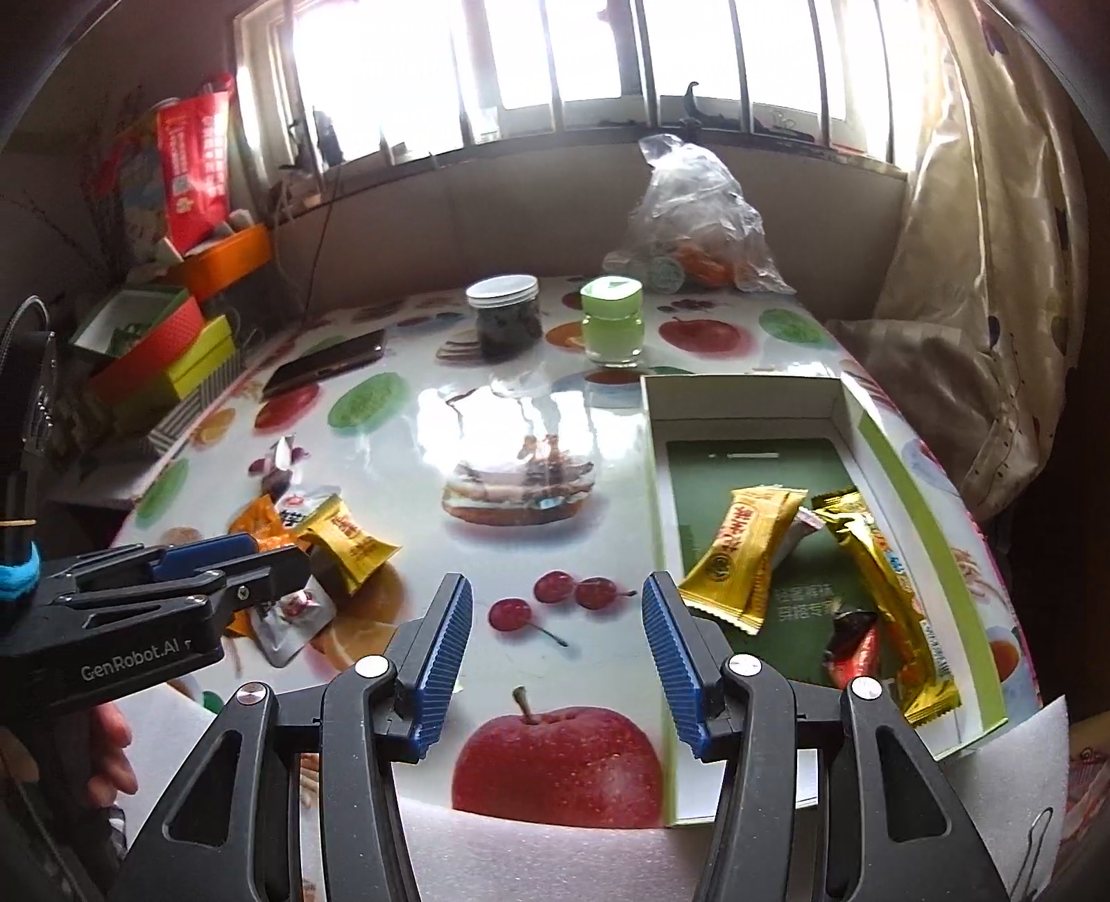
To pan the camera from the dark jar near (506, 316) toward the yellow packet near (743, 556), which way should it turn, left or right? right
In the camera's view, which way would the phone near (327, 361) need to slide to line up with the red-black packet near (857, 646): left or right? right
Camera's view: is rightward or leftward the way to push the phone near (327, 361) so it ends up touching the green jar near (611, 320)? rightward
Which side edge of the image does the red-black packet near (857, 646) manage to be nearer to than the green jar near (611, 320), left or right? right
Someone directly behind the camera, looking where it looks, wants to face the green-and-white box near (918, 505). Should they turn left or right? right
